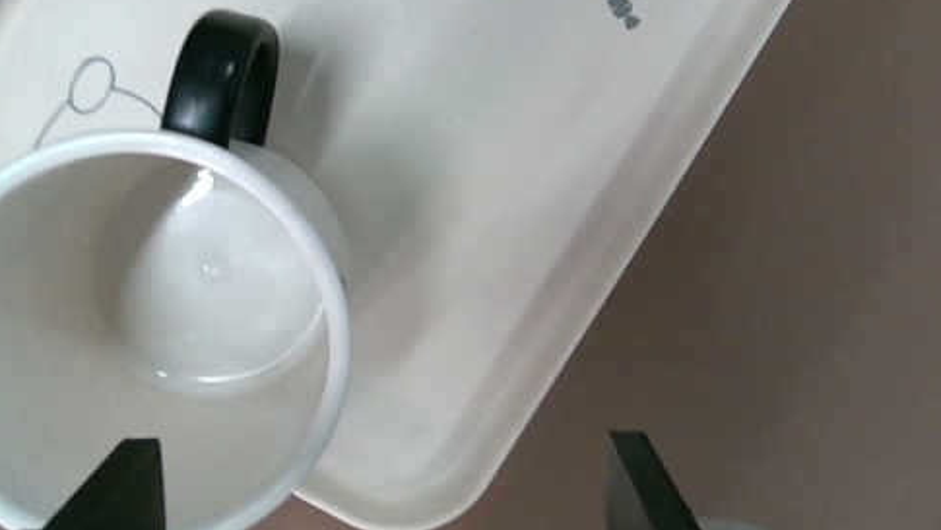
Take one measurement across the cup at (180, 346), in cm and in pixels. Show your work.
Actual span ≈ 9.4 cm
Edges: (34, 152), (290, 493)
Span in the image = √((290 - 34)² + (493 - 152)²) = 426 px
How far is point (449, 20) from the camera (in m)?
0.25
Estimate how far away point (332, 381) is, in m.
0.17
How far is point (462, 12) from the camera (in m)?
0.25
